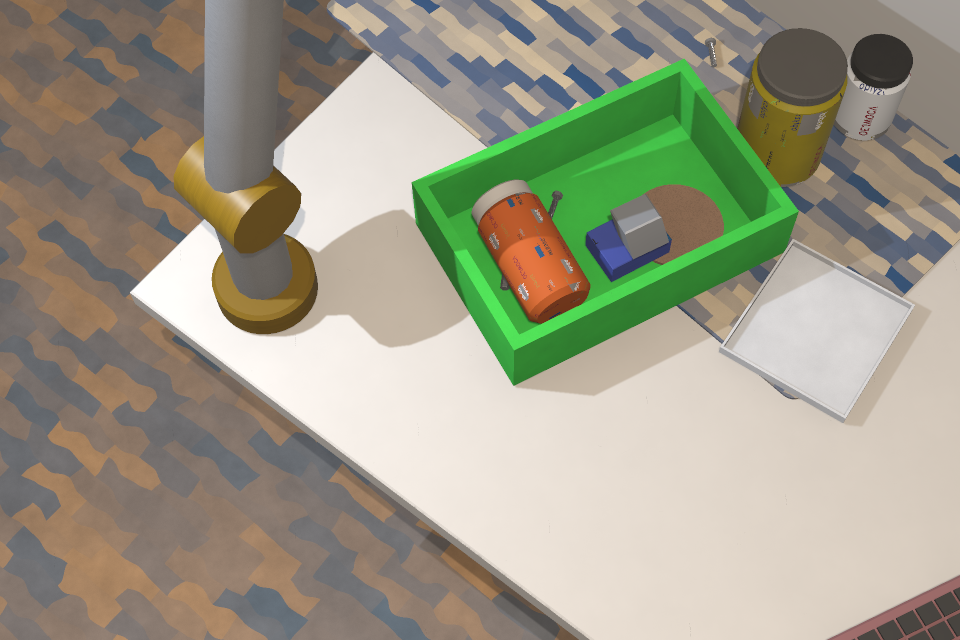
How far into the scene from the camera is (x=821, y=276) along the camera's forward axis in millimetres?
1383

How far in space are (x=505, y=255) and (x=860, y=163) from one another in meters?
0.387

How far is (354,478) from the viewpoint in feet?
7.491

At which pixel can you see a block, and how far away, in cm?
[639,226], 132.2 cm

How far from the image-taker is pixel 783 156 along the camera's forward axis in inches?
54.35

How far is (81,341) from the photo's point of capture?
2402 millimetres

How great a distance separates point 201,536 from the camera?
2.243 meters

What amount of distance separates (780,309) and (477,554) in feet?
1.222

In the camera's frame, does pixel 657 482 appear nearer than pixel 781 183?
Yes

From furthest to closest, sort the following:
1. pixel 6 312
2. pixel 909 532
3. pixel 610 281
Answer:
pixel 6 312 > pixel 610 281 > pixel 909 532

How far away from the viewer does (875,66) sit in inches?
54.12

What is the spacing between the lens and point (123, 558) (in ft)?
7.311

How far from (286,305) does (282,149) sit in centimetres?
20.2

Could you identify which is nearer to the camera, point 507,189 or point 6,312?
point 507,189

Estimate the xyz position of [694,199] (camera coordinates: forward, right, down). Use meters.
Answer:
(1.421, 0.211, -0.119)

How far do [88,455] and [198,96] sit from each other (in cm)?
71.0

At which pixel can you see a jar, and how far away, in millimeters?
[530, 251], 1322 millimeters

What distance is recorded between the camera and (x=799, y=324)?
1360 mm

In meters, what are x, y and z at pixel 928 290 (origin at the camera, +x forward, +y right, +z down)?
(1.381, 0.429, -0.028)
